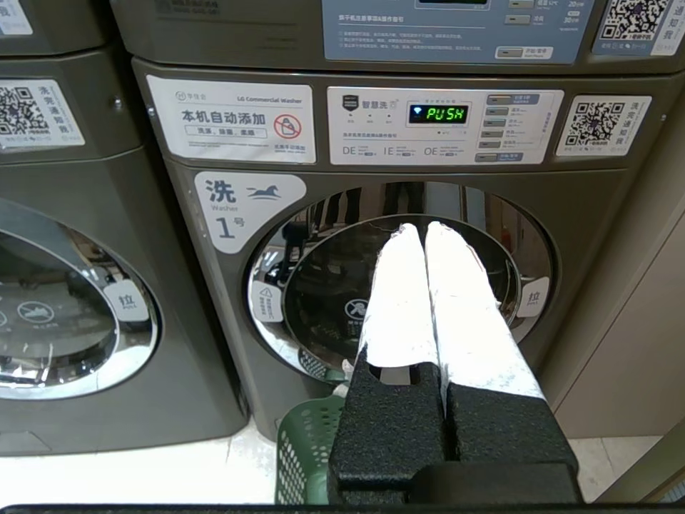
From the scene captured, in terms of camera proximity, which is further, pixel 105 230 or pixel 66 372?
pixel 66 372

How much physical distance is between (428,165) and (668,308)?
57.5cm

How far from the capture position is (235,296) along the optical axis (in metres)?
0.813

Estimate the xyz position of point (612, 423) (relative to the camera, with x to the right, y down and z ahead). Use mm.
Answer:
(699, 432, 1143)

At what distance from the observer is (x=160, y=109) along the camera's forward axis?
58.1cm

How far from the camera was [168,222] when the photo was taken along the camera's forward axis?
757 millimetres

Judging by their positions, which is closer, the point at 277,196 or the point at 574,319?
the point at 277,196

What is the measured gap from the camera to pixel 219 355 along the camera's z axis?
102.6cm

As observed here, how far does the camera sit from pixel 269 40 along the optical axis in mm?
501

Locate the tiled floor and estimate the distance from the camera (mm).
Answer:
(104,474), 1203 mm

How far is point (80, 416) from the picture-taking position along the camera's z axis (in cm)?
108.9

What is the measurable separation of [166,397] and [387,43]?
897mm

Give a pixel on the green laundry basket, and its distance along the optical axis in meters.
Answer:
[305, 447], 1.064 meters

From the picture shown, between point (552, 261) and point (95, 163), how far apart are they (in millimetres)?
699

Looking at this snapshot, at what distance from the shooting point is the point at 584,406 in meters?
1.077

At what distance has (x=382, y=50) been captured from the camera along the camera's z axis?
50.0cm

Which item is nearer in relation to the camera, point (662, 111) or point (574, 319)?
point (662, 111)

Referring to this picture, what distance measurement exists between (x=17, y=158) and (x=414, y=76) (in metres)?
0.513

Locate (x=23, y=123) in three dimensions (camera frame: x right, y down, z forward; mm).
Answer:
(-384, -162, 602)
